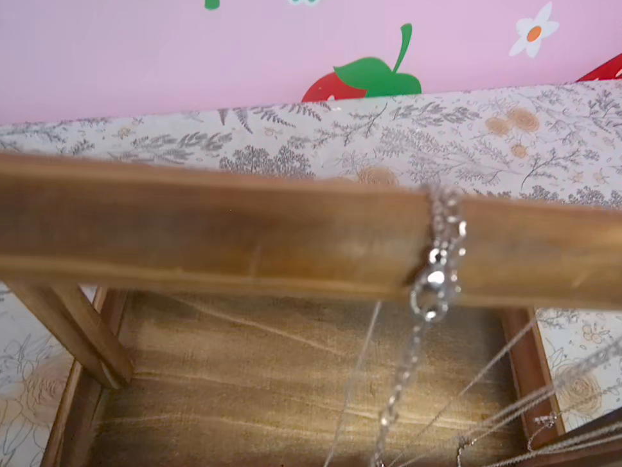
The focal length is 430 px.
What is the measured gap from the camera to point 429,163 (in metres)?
0.422

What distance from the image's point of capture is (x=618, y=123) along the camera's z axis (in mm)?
483

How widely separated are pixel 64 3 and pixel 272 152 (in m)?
0.185

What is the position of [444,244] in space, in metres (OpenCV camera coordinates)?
(0.020, 0.002, 0.063)

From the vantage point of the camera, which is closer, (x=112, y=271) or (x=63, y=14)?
(x=112, y=271)

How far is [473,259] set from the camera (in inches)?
2.47

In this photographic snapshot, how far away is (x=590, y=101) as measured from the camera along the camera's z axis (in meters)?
0.503

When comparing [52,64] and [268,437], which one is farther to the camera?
[52,64]

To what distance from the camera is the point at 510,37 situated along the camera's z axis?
0.483 metres

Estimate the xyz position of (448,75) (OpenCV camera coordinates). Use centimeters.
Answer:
(16.6, -17.5, 50.2)

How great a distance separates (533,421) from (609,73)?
522 mm

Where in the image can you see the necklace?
[435,280]

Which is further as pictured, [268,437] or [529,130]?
[529,130]

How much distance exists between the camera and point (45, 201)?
0.061 m

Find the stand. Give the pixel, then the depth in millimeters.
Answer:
(102,229), 61 millimeters

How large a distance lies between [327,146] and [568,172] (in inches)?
10.14

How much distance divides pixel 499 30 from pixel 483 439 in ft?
1.350

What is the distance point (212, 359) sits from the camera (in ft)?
0.990

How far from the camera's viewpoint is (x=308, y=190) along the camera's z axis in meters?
0.064
